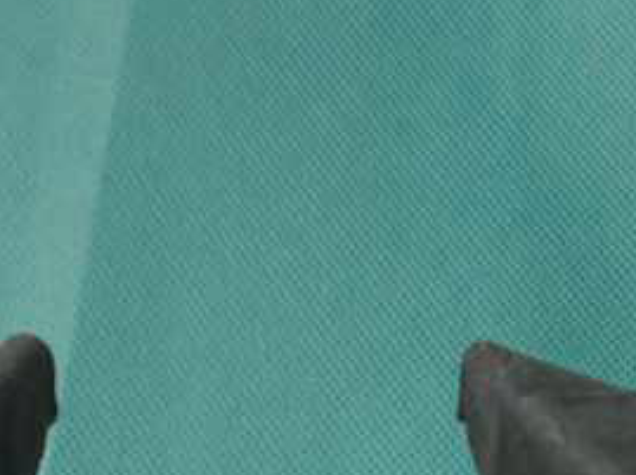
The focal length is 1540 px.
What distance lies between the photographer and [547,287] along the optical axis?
274 mm

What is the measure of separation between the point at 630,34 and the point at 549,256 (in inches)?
1.87

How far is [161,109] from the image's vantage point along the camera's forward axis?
0.930 ft

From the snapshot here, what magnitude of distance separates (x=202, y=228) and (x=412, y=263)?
38 mm

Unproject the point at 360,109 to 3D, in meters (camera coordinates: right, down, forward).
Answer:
(0.008, -0.023, 0.285)

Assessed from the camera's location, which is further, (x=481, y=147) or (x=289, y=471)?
(x=481, y=147)

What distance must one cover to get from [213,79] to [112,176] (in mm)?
27

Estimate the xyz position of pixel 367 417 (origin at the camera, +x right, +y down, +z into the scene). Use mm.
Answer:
(9, 31, 265)

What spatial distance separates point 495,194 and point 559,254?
0.052 feet

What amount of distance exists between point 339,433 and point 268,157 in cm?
5.3

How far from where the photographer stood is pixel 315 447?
0.262m

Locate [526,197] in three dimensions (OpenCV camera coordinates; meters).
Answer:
(0.038, -0.007, 0.280)

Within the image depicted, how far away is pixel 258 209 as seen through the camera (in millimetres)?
277

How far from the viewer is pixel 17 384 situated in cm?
14.0

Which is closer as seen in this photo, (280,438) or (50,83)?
(280,438)

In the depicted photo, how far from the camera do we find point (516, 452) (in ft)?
0.449

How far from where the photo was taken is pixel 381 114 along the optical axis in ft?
0.933

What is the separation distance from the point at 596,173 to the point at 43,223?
0.100m

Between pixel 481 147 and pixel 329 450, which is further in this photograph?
pixel 481 147

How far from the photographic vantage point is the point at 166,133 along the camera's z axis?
0.282 m

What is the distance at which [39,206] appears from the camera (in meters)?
0.276
